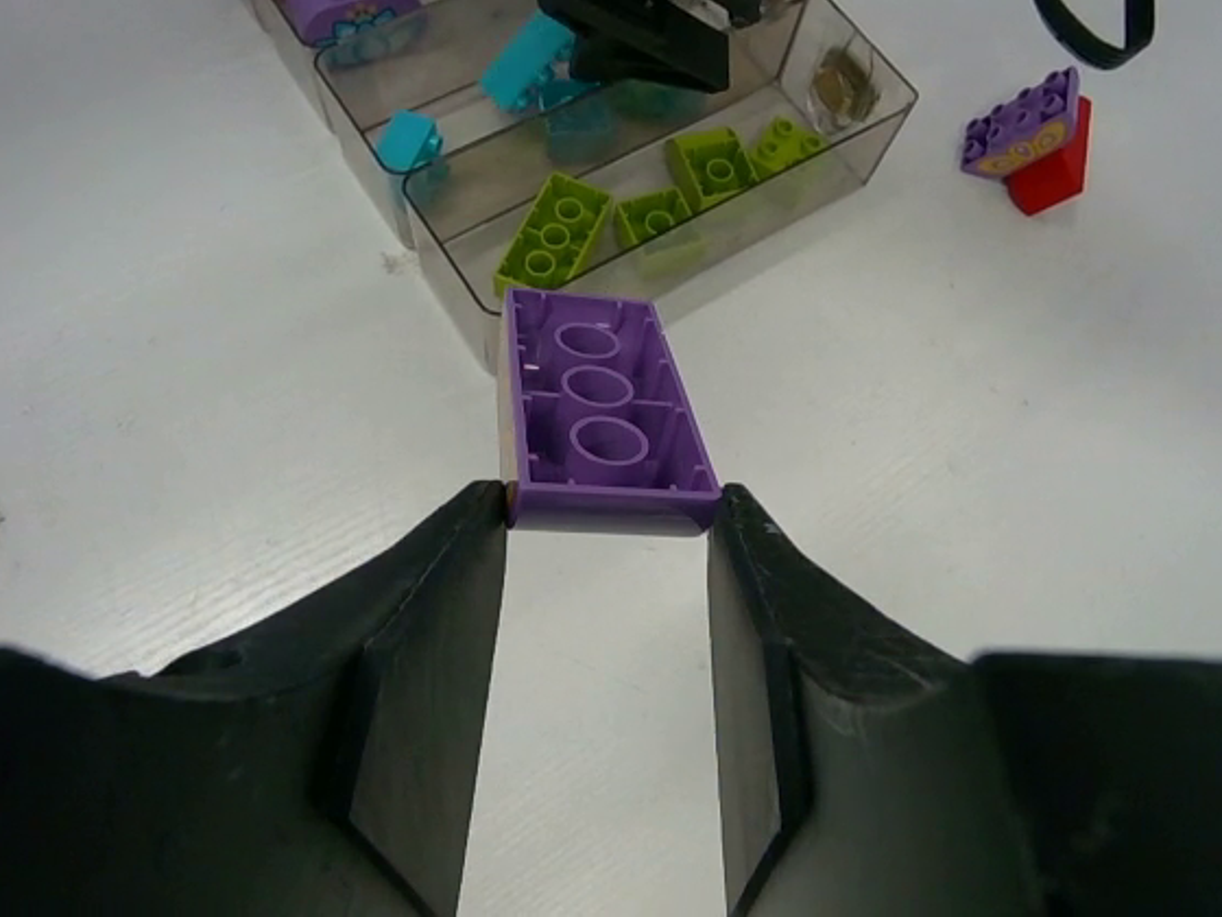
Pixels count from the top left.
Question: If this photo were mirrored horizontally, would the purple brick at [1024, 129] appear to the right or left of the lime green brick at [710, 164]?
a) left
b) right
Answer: a)

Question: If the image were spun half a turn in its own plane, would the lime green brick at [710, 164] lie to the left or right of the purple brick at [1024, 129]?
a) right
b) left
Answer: a)

